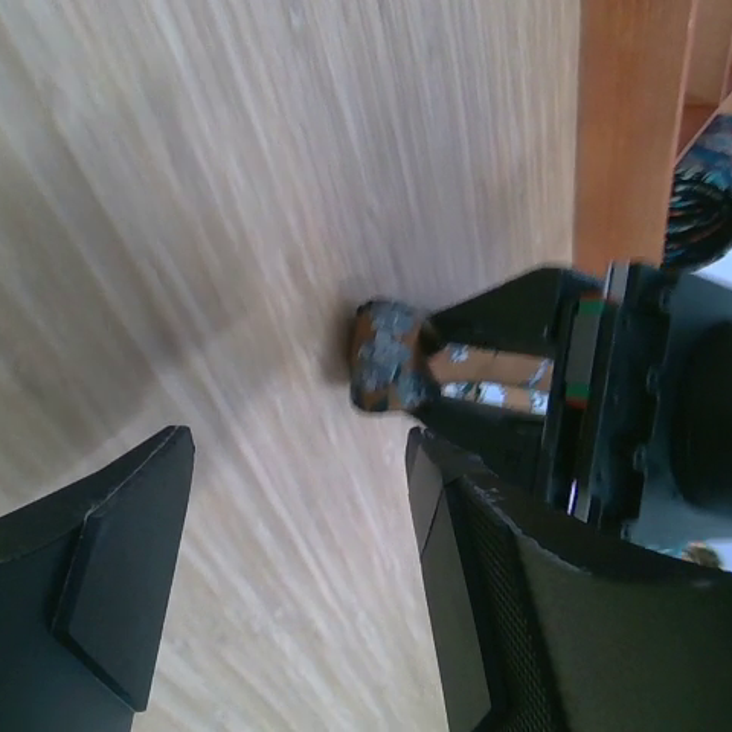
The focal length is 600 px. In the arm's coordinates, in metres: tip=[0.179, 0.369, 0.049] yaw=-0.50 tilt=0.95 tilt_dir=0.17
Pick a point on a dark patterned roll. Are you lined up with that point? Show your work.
Dark patterned roll: at (722, 176)
Going straight down, the gripper lands at: (202, 397)
Offset right in the picture ~ 0.282 m
Offset up in the picture ~ 0.058 m
Picture right, in the arm's axes = (cos(yaw), sin(yaw)) = (cos(-0.50), sin(-0.50)) = (0.878, -0.479)
Picture up, in the arm's axes = (-sin(yaw), cos(yaw)) = (0.479, 0.878)
Move = offset right * picture right + offset up * picture up = 0.282 * (0.878, -0.479) + 0.058 * (0.479, 0.878) = (0.275, -0.084) m
Target = tip + move = (0.179, 0.369) + (0.275, -0.084) = (0.454, 0.285) m
Distance to move = sqrt(0.275**2 + (-0.084)**2) = 0.288 m
Lined up (within 0.02 m)? 0.288 >= 0.02, so no
